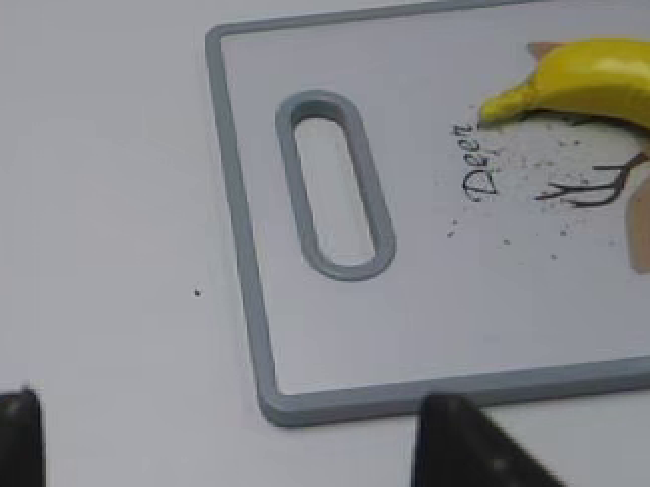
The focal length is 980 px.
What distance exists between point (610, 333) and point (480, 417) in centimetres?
30.1

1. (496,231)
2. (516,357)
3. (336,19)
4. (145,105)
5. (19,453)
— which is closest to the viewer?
(19,453)

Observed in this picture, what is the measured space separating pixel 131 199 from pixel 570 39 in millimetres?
234

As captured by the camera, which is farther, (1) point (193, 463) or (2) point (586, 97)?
(2) point (586, 97)

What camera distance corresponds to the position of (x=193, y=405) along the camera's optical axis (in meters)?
0.378

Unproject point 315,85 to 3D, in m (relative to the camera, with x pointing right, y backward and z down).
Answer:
(-0.004, -0.481, -0.078)

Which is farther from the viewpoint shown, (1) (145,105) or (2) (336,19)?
(2) (336,19)

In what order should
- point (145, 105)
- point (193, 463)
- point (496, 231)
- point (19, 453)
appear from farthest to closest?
point (145, 105)
point (496, 231)
point (193, 463)
point (19, 453)

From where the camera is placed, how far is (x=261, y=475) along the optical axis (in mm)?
362

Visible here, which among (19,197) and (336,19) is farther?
(336,19)

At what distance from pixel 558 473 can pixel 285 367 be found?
0.104 meters

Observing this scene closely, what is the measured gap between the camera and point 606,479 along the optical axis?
14.49 inches

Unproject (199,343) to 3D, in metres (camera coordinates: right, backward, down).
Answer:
(-0.050, -0.395, 0.041)

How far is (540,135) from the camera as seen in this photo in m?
0.463

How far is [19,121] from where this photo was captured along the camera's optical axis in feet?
1.540

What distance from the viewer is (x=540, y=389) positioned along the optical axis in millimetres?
386

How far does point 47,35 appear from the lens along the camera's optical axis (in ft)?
1.669

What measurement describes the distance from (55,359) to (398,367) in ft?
0.445

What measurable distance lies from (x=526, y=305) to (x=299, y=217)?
0.327ft

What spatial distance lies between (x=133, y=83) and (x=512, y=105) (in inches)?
7.23

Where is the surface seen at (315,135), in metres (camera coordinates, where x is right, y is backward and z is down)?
(-0.004, -0.464, -0.051)

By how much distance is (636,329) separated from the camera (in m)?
0.402

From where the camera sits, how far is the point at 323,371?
0.385 metres
